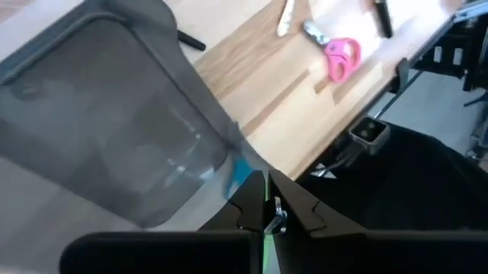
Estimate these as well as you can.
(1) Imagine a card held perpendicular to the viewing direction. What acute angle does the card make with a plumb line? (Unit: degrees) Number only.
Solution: 47
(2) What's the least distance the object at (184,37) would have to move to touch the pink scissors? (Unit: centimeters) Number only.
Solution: 12.0
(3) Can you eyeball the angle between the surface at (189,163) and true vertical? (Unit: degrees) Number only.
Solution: 90
